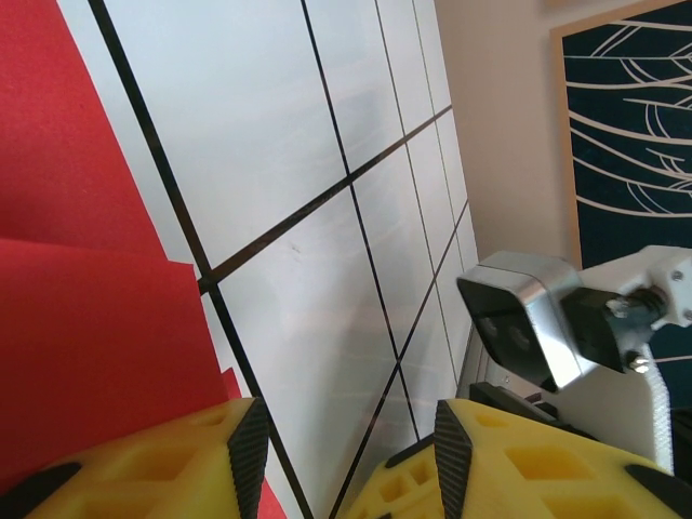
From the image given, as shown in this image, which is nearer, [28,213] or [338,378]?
[28,213]

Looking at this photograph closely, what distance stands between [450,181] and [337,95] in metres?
0.23

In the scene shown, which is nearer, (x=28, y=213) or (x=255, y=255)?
(x=28, y=213)

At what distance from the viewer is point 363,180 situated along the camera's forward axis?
0.21 metres

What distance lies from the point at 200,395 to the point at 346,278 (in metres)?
0.09

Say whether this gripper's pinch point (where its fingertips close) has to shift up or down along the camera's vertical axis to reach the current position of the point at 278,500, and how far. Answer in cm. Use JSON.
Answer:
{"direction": "down", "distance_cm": 3.7}

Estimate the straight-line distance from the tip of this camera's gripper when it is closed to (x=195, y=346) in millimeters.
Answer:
39

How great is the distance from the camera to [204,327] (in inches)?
4.01

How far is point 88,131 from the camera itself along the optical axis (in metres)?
0.08

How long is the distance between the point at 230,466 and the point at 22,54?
3.08 inches

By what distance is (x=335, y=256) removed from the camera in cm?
17.4

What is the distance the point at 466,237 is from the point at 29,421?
415mm

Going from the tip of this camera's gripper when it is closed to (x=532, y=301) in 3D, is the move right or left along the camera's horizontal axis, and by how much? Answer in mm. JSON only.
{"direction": "right", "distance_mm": 57}

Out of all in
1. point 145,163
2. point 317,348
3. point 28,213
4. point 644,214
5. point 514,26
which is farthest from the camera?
point 644,214

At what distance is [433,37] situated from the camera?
38.4cm

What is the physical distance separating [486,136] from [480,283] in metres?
0.40

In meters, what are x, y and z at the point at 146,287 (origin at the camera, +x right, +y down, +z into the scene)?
(-0.041, 0.005, 0.088)

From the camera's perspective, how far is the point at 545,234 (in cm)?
52.0

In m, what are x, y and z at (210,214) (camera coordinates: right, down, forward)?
(-0.035, -0.012, 0.112)

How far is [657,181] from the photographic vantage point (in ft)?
1.52

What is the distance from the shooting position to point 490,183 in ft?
1.69

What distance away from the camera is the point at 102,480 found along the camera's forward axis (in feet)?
0.20

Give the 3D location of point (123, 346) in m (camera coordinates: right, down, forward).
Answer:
(-0.042, 0.016, 0.081)

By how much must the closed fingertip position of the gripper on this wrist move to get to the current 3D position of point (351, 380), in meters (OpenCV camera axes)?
(0.002, 0.015, 0.083)

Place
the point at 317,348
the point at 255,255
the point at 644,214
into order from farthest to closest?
the point at 644,214
the point at 317,348
the point at 255,255

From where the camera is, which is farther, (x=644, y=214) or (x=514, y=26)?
(x=644, y=214)

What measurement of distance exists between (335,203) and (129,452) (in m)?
0.13
